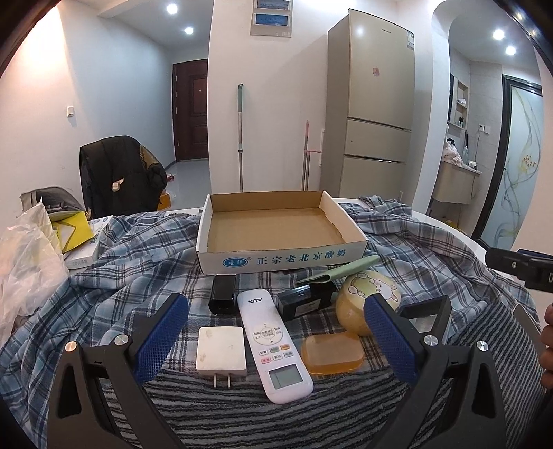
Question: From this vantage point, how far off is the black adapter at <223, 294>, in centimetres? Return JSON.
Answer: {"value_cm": 22.2}

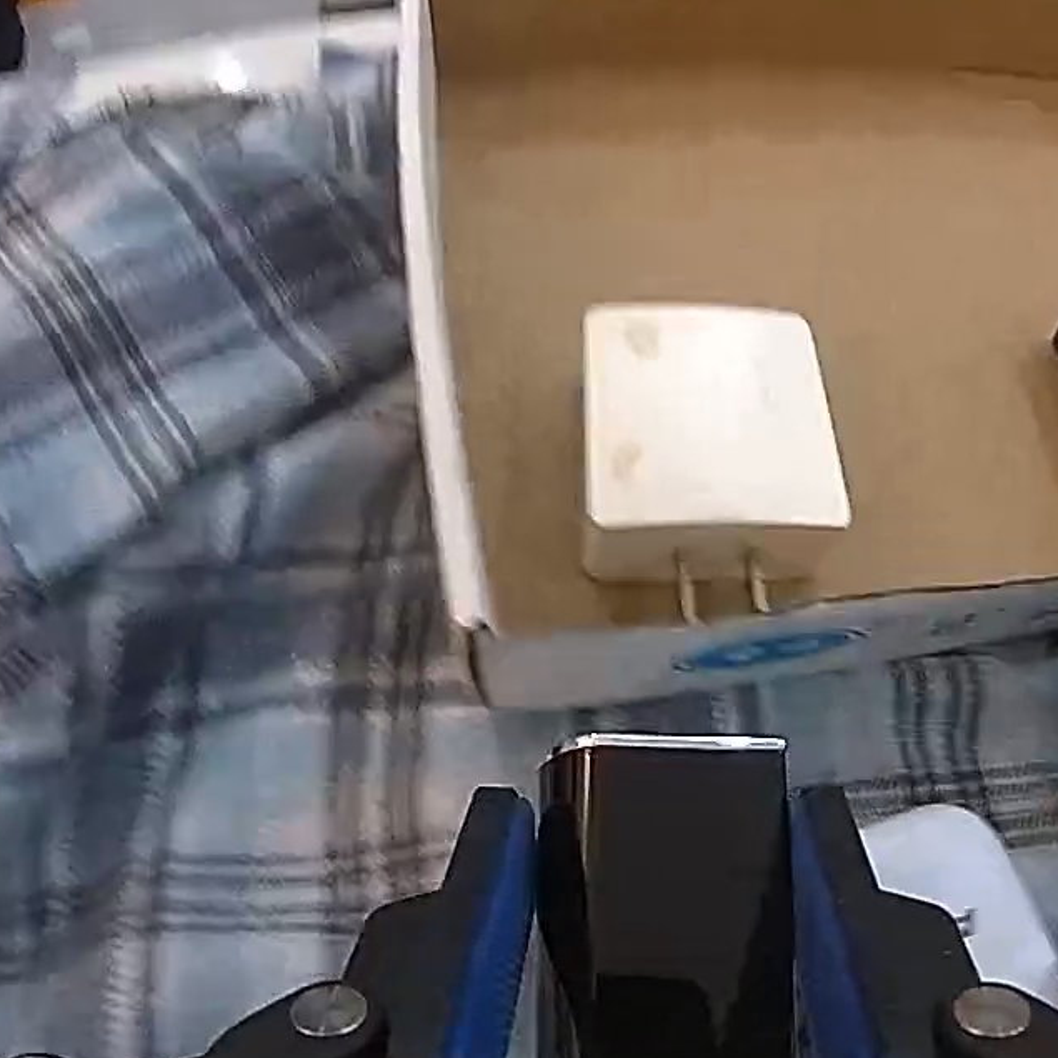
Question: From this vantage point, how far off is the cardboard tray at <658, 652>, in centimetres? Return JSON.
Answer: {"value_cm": 15.6}

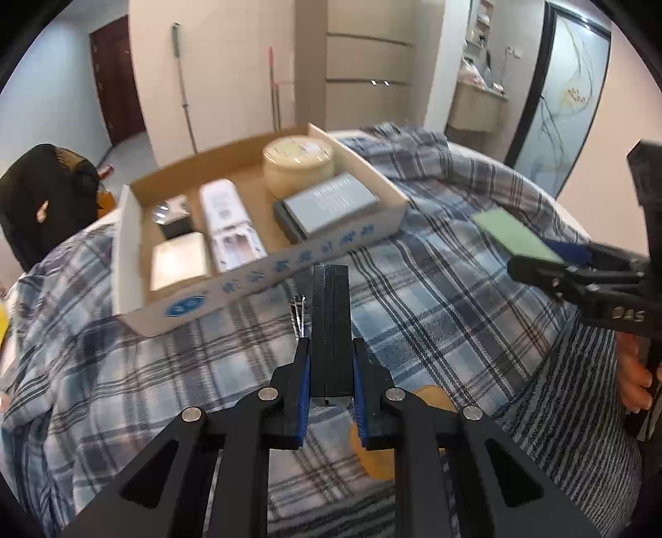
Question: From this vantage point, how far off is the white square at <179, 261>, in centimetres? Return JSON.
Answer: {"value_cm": 17.1}

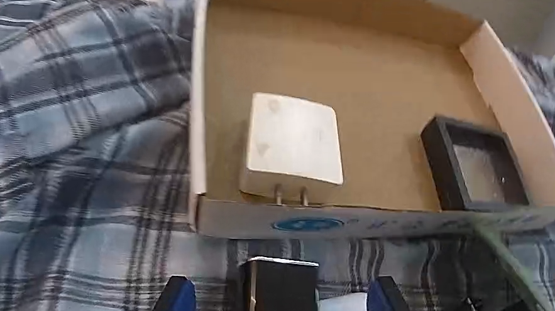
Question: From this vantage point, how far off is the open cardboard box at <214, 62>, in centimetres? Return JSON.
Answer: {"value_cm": 22.6}

